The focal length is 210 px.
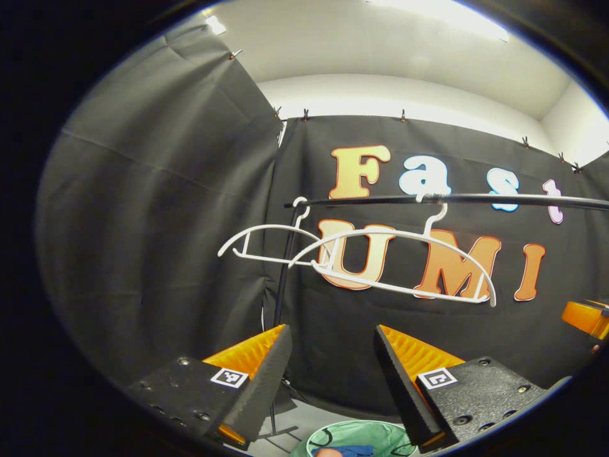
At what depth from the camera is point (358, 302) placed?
723 millimetres

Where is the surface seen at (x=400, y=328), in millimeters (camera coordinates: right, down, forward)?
(355, 443, 630)

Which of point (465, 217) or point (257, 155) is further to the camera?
point (257, 155)

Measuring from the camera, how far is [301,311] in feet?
2.747

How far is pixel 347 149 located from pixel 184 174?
0.681 meters

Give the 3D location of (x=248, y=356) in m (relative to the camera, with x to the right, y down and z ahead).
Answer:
(-0.040, 0.091, 0.102)

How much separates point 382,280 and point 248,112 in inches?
41.25

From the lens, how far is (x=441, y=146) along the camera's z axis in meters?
0.676

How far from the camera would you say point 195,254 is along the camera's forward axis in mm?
648

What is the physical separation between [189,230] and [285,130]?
0.798 meters

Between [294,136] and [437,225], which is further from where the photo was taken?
[294,136]

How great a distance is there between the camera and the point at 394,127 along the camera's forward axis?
0.773m

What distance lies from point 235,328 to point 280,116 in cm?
135.6

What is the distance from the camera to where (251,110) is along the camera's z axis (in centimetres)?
84.2

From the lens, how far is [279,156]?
3.317 ft

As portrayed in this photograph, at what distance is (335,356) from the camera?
0.717m

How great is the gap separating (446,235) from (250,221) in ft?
2.711

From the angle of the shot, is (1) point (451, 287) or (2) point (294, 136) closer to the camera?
(1) point (451, 287)

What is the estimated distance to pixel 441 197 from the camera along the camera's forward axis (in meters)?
0.218

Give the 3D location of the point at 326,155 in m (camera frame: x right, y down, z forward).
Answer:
(0.092, -0.387, 0.884)

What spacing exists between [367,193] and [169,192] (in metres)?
0.723
